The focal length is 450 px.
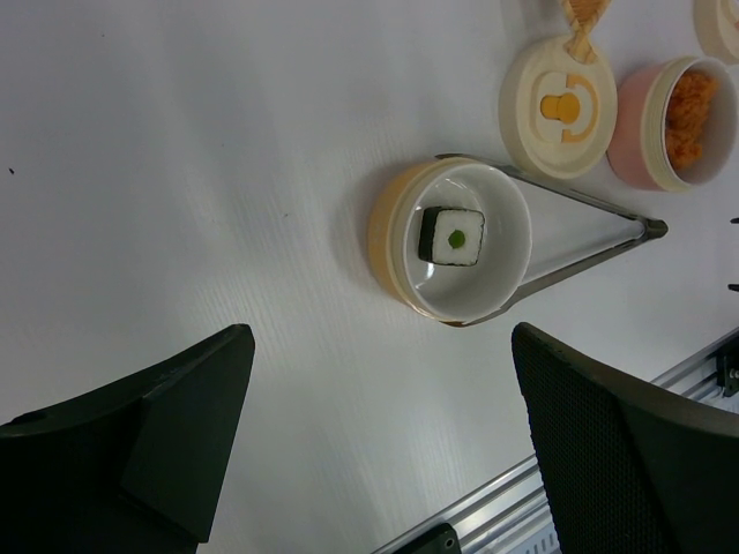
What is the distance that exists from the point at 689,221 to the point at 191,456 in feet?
1.850

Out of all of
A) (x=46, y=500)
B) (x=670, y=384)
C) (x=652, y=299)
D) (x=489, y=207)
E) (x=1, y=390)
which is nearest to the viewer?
(x=46, y=500)

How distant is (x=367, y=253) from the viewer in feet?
1.106

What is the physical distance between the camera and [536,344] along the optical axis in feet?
0.415

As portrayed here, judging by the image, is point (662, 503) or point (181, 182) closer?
point (662, 503)

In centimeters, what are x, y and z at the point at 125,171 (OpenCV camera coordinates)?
(-14.7, -6.3, 26.3)

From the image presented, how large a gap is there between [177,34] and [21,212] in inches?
5.28

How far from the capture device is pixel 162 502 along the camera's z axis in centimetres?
9.1

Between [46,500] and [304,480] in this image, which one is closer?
[46,500]

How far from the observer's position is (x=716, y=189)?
506 millimetres

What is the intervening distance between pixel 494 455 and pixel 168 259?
341 mm

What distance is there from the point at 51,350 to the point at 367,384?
0.212 meters

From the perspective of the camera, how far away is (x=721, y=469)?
0.057 m

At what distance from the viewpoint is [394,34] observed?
0.317 metres

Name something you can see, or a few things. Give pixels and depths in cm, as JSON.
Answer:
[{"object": "cream bowl", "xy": [393, 248], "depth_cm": 30.1}, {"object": "aluminium rail", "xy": [520, 508], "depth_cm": 45.8}]

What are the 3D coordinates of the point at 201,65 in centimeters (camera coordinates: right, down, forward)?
(-10.5, -12.8, 27.0)

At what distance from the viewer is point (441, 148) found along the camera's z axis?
1.143ft

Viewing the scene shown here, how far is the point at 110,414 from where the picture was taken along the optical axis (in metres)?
0.076
